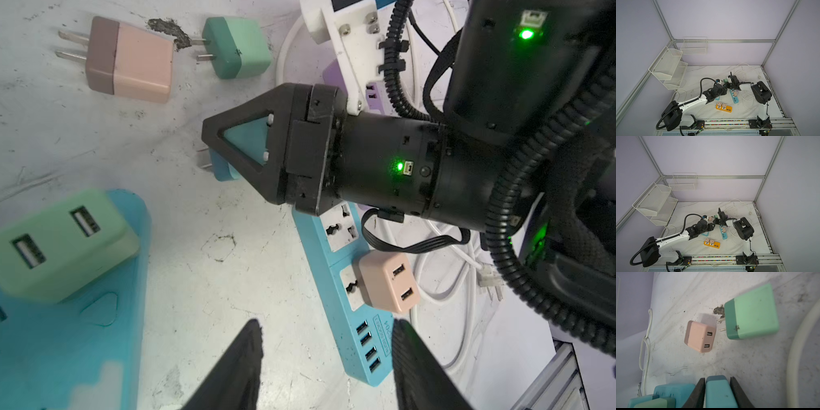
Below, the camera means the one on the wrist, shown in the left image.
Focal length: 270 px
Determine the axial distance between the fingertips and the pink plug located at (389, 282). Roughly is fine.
Around 9 cm
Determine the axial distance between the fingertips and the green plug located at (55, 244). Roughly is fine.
Around 2 cm
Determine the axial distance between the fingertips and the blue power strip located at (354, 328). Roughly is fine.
Around 9 cm
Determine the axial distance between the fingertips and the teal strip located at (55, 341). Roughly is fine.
Around 2 cm
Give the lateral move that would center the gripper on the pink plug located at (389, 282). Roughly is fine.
Right 4 cm
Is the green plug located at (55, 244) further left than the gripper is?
Yes
